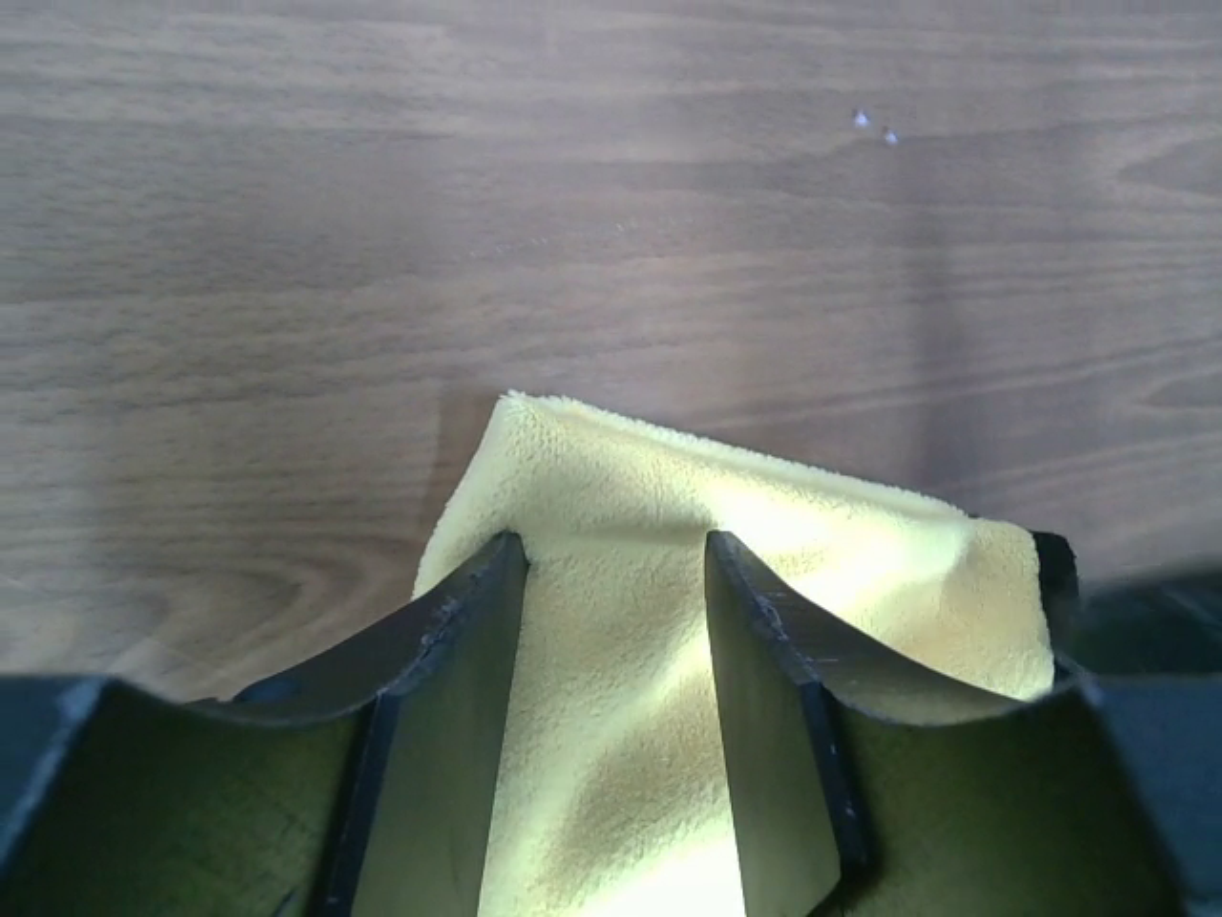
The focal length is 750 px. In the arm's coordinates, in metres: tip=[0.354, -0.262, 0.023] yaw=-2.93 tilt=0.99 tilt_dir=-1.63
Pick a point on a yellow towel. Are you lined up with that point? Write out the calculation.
Yellow towel: pixel (613, 822)
Going straight down, the gripper lands at: (596, 543)
Offset right in the image: about 0.003 m
Offset up in the image: about -0.057 m
Image right, in the arm's axes = (cos(yaw), sin(yaw)) = (cos(-2.93), sin(-2.93)) = (-0.978, -0.210)
Image up, in the arm's axes = (-sin(yaw), cos(yaw)) = (0.210, -0.978)
Move = offset right * image right + offset up * image up = 0.003 * (-0.978, -0.210) + (-0.057) * (0.210, -0.978) = (-0.015, 0.055) m
Goal = tip + move = (0.354, -0.262) + (-0.015, 0.055) = (0.339, -0.207) m
Distance to move = sqrt((-0.015)^2 + 0.055^2) = 0.057 m
Lined up (within 0.02 m)? 0.057 >= 0.02, so no
